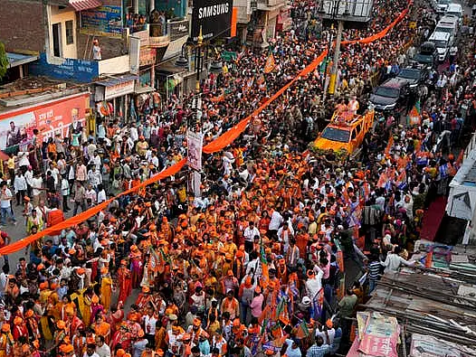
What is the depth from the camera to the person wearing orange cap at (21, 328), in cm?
930.5
